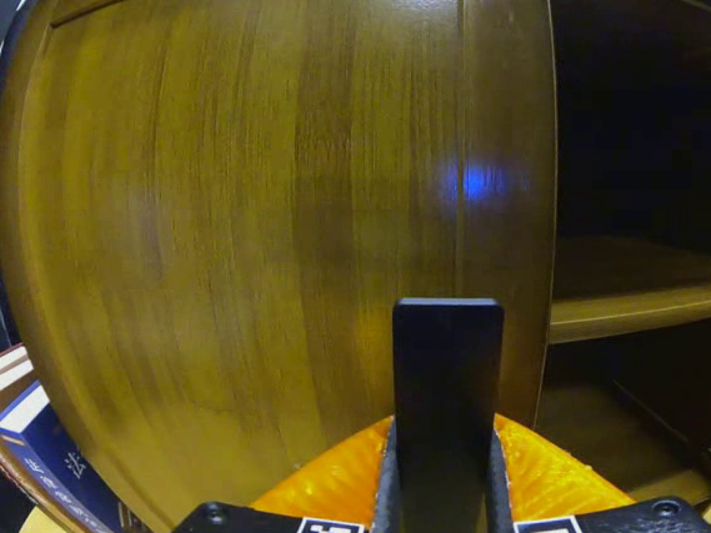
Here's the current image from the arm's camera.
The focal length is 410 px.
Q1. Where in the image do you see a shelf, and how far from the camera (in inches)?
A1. (665, 290), 7.0 in

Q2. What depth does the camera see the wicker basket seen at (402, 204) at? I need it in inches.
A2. This photo doesn't show any wicker basket.

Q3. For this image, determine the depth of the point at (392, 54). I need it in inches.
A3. Depth: 5.0 in.

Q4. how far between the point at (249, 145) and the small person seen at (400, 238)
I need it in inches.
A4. I can't see the small person here.

